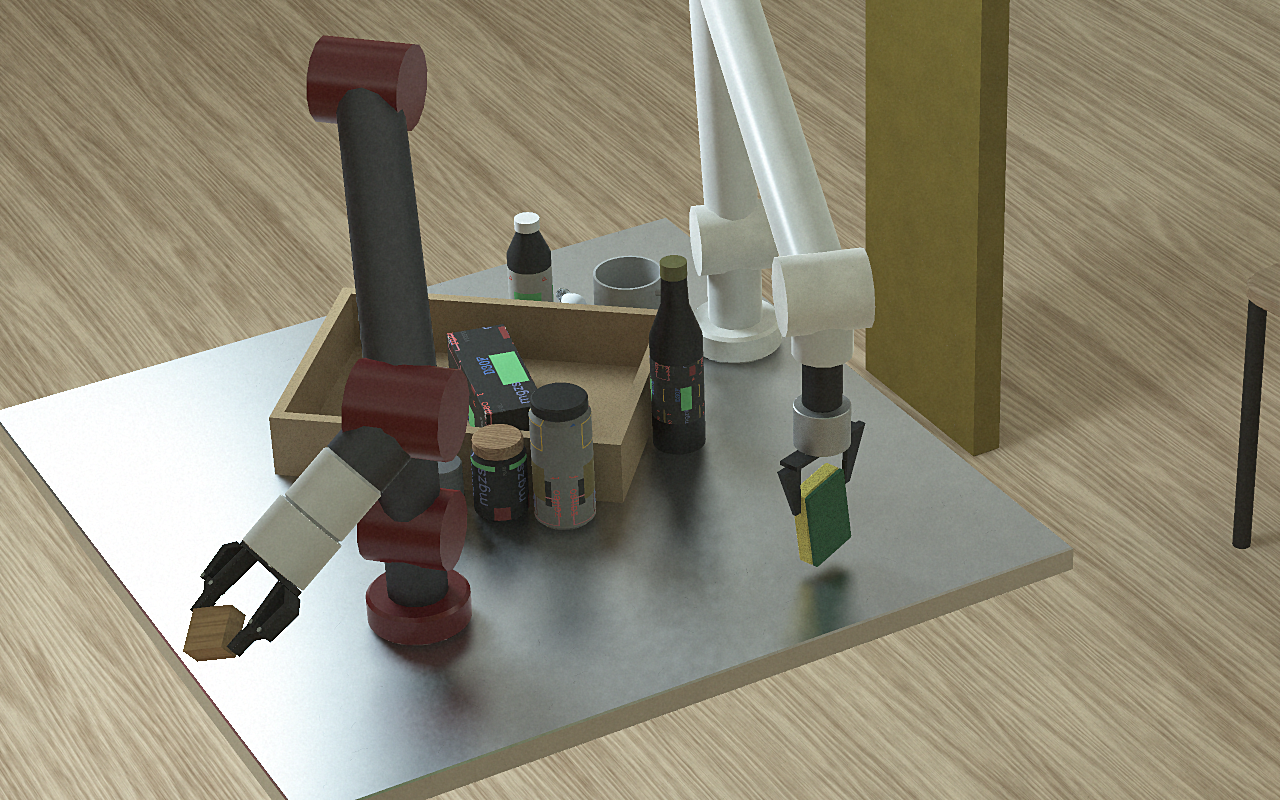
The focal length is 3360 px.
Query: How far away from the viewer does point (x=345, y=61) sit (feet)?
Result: Roughly 10.3 ft.
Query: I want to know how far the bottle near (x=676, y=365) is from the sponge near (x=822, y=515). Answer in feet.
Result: Roughly 1.0 ft.
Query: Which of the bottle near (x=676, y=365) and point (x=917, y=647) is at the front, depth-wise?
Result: The bottle near (x=676, y=365).
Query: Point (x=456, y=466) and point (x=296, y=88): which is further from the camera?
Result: Point (x=296, y=88).
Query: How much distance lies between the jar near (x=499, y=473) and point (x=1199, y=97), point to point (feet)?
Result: Roughly 10.4 ft.
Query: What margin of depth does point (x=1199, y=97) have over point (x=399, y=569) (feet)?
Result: Roughly 9.9 ft.
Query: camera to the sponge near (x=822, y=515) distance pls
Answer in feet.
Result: Roughly 11.6 ft.
